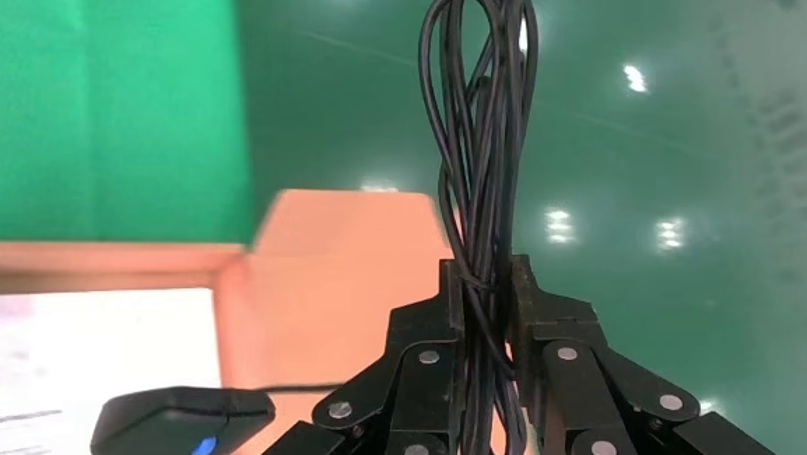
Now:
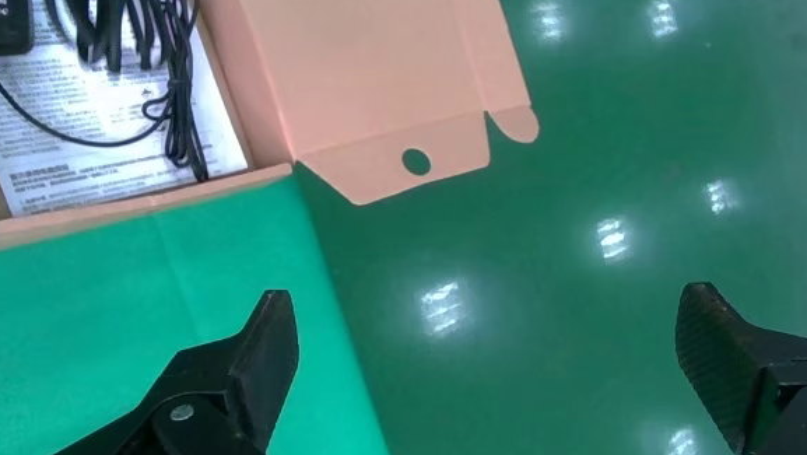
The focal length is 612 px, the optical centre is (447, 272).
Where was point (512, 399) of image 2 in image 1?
out of view
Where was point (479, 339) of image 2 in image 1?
out of view
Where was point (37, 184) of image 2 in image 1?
out of view
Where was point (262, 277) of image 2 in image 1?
out of view
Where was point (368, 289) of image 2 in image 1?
out of view
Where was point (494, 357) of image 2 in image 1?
out of view
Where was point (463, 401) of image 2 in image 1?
out of view
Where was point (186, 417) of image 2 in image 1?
on the gripper
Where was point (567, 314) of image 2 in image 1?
out of view
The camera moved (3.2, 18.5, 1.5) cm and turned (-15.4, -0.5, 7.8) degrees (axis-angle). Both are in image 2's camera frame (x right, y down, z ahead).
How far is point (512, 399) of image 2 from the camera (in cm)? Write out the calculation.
In image 1: out of view, so can't triangulate
Depth ≈ 56.4 cm
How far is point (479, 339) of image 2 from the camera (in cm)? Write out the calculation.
In image 1: out of view, so can't triangulate
Depth ≈ 54.8 cm
